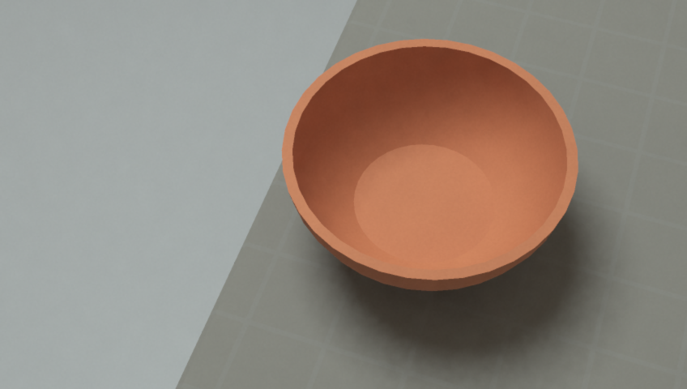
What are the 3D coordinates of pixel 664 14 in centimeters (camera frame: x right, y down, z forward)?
(11.2, -6.3, 35.1)

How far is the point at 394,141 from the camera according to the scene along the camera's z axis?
31.6 cm

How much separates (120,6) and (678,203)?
1.40 meters

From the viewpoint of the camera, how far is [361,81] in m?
0.31

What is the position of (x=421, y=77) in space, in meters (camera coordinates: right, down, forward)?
(0.024, -0.036, 0.311)

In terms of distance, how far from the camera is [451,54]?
30.5cm

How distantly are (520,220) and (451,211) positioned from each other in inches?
0.84

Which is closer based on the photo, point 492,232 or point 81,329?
point 492,232

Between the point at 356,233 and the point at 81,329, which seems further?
the point at 81,329

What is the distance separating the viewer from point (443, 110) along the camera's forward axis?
0.32 meters

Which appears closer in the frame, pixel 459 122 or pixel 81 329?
pixel 459 122

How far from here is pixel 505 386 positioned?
0.906ft

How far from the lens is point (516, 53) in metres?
0.34

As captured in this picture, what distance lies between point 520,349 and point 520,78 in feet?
0.26

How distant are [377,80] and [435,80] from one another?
0.060 feet

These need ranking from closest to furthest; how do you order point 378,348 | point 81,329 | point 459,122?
point 378,348 → point 459,122 → point 81,329

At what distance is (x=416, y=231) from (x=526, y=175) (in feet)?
0.12

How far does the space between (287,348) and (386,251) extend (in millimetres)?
41

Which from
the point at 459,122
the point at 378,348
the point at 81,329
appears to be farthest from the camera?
the point at 81,329

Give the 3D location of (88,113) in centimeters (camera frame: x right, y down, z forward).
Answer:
(-37.5, -11.9, 147.9)

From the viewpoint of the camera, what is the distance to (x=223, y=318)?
289 mm

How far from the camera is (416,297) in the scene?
0.29 meters

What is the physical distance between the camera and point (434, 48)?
30.4cm
